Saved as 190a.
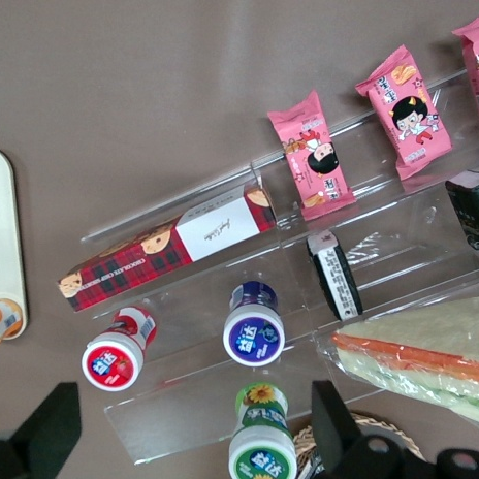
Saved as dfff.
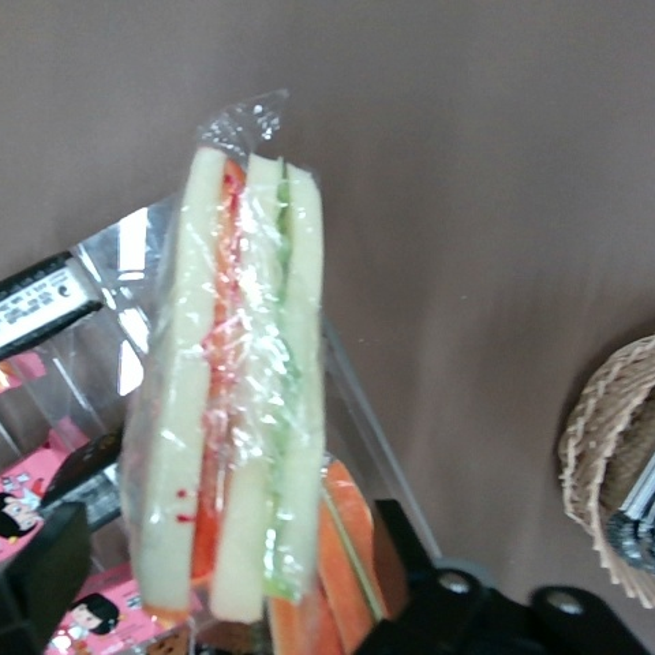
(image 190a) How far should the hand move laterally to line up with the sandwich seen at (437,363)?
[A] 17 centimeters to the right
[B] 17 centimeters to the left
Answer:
[A]
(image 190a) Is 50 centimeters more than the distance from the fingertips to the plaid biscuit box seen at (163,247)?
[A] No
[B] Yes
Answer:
[B]
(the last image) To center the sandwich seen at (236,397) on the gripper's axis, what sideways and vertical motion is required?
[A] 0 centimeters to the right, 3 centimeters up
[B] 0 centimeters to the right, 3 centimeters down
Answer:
[A]
